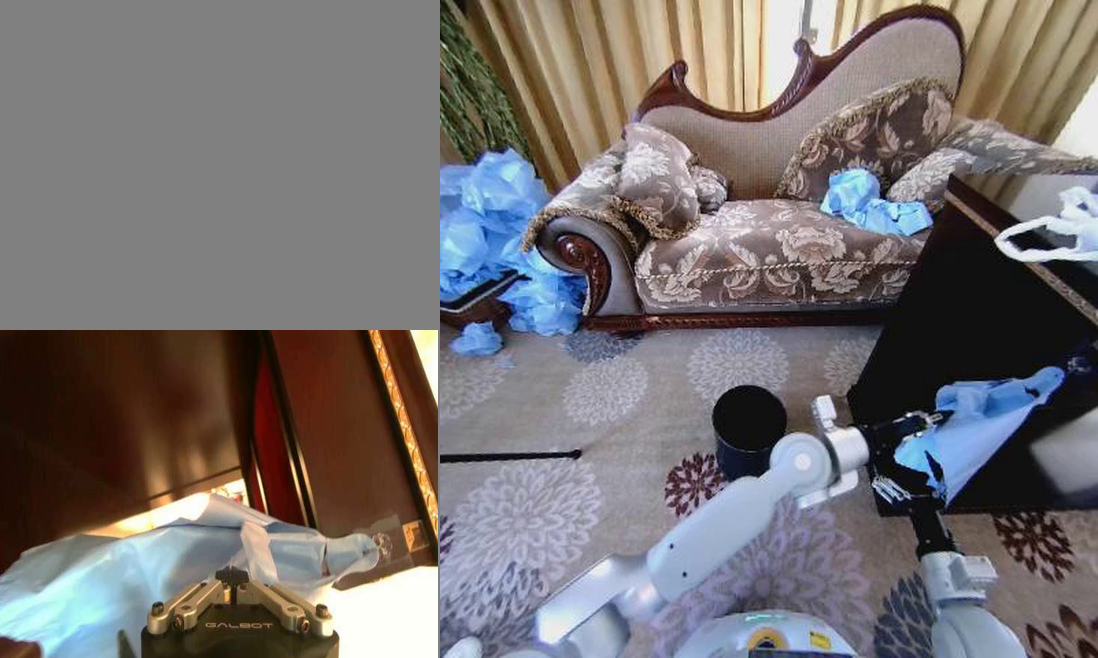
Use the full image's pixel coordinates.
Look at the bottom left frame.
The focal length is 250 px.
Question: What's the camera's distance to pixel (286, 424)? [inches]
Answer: 14.2 in.

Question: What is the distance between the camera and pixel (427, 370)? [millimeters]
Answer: 301 mm.

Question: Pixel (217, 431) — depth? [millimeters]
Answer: 870 mm.

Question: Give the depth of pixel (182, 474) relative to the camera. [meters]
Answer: 1.113 m.

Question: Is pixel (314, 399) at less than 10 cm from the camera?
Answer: No.

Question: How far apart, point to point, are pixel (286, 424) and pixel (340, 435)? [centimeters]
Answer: 7.4 cm.

